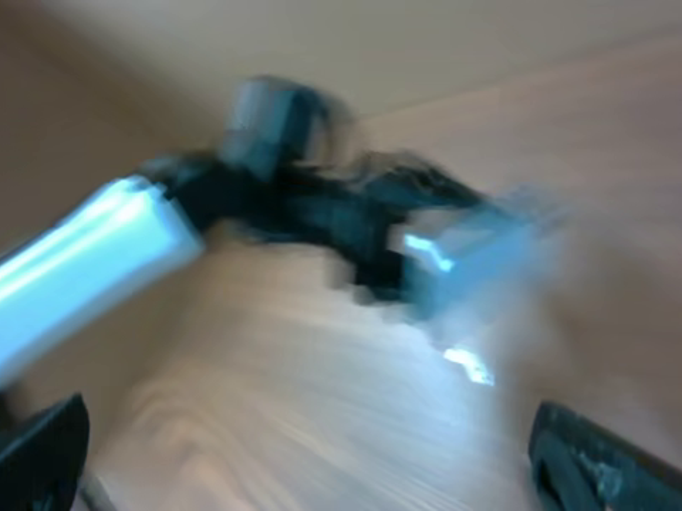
### Which is nearer to us in this shot, the spot at 324,454 or the spot at 256,250? Reply in plain English.
Comparing the spot at 324,454 and the spot at 256,250, the smaller distance from the camera belongs to the spot at 324,454.

### Say the depth of the spot at 553,222. Measure in centimetres. Round it. Reply in plain English.
The depth at the spot at 553,222 is 49 cm.

### What depth does the camera see the spot at 257,146 at (centimetres)? Round it. Reply in plain English.
The spot at 257,146 has a depth from the camera of 36 cm.

